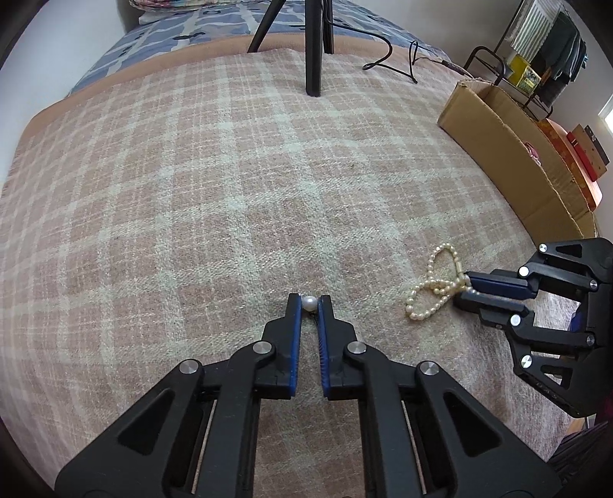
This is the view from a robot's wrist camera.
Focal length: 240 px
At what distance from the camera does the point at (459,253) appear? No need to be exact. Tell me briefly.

It's roughly 15 centimetres from the lens.

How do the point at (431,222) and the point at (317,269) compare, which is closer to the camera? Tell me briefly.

The point at (317,269) is closer.

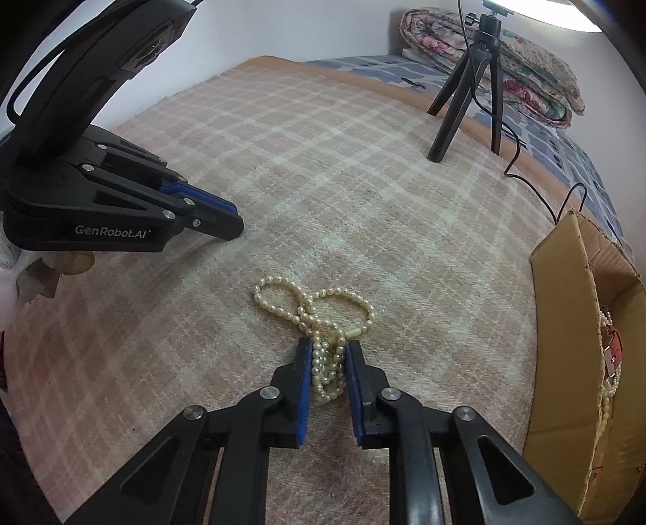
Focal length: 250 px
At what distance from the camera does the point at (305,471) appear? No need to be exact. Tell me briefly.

It's roughly 9 centimetres from the lens.

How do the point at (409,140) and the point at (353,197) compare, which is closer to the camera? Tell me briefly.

The point at (353,197) is closer.

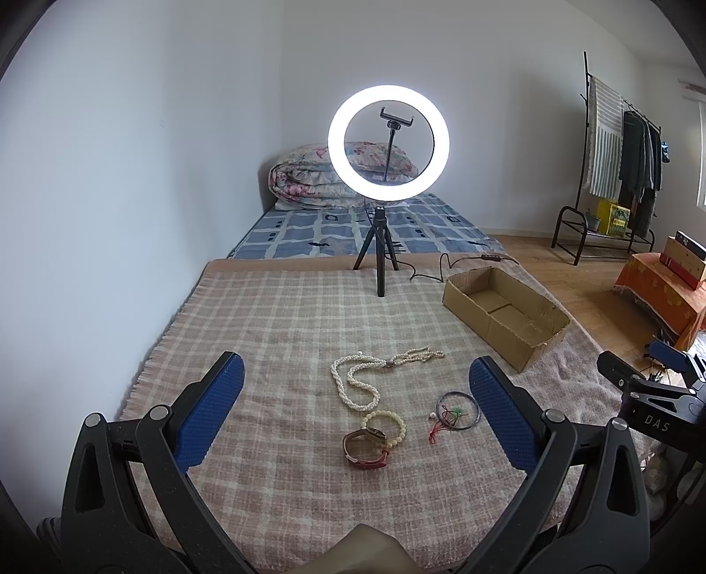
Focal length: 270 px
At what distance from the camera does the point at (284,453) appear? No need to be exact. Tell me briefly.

It's roughly 30 centimetres from the lens.

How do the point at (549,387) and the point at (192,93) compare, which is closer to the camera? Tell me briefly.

The point at (549,387) is closer.

